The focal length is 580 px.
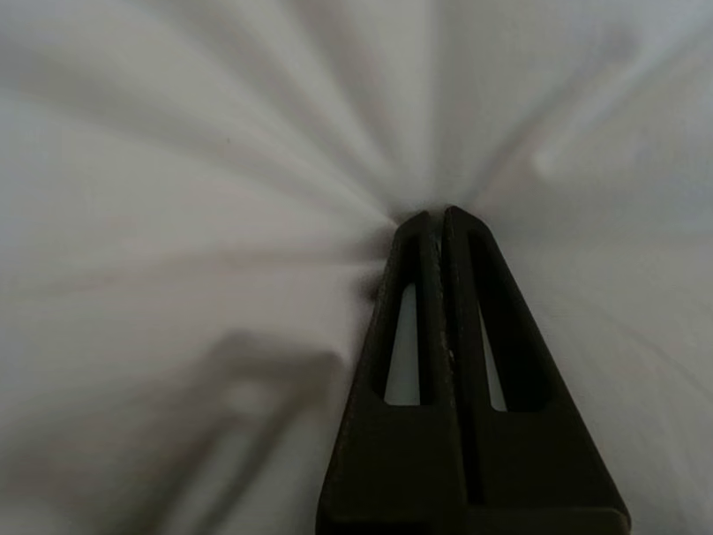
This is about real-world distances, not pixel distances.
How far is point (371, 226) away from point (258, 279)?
0.03m

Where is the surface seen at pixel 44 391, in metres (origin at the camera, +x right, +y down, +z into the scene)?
(-0.071, 0.028, 0.136)

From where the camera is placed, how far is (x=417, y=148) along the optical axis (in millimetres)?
137

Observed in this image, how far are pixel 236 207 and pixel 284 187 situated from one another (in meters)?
0.01

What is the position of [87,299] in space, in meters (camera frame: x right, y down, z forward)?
(-0.063, 0.008, 0.138)

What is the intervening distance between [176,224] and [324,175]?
3.8 centimetres

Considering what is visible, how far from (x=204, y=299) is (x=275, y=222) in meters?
0.03

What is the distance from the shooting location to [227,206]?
145 mm

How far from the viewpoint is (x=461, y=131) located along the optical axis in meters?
0.12

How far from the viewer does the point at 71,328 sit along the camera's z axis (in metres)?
0.14

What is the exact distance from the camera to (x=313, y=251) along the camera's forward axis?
0.15 meters

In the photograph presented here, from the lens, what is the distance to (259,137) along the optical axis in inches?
5.64

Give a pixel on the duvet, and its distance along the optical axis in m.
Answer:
[174,154], 0.141 m

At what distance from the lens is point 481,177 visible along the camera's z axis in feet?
0.45

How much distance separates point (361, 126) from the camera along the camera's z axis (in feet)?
0.45
